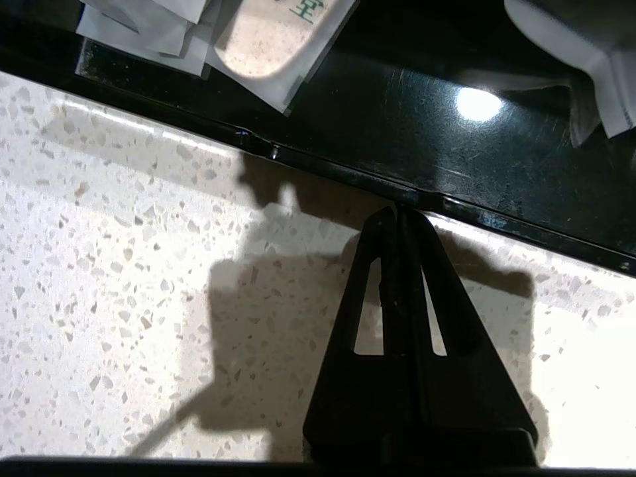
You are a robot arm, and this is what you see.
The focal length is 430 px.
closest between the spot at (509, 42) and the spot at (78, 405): spot at (509, 42)
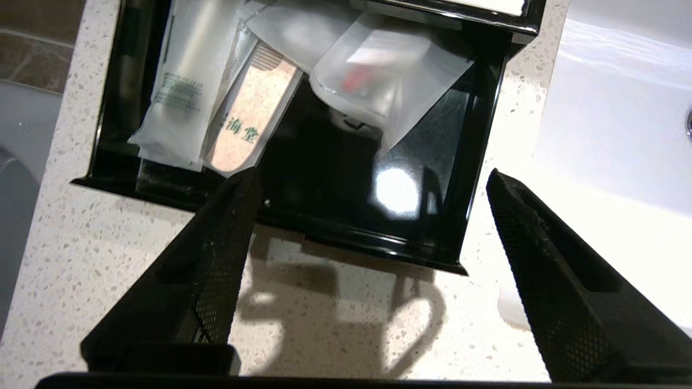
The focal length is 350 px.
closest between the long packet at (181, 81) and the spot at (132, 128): long packet at (181, 81)
